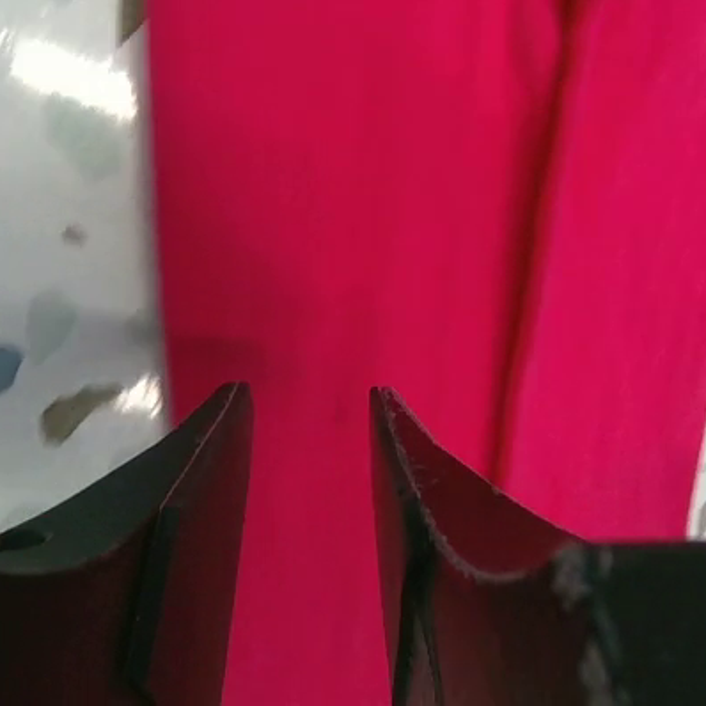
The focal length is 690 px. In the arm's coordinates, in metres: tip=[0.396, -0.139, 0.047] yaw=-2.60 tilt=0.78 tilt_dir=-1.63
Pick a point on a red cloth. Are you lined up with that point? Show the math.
Red cloth: pixel (460, 89)
Where the gripper would land if it went straight down: (248, 355)
Offset right in the picture ~ 0.062 m
Offset up in the picture ~ 0.068 m
Picture right, in the arm's axes = (cos(yaw), sin(yaw)) = (cos(-2.60), sin(-2.60)) = (-0.857, -0.516)
Picture up, in the arm's axes = (-sin(yaw), cos(yaw)) = (0.516, -0.857)
Move = offset right * picture right + offset up * picture up = 0.062 * (-0.857, -0.516) + 0.068 * (0.516, -0.857) = (-0.018, -0.090) m
Goal = tip + move = (0.396, -0.139) + (-0.018, -0.090) = (0.378, -0.229) m
Distance to move = sqrt((-0.018)**2 + (-0.090)**2) = 0.092 m
Lined up (within 0.02 m)? 0.092 >= 0.02, so no
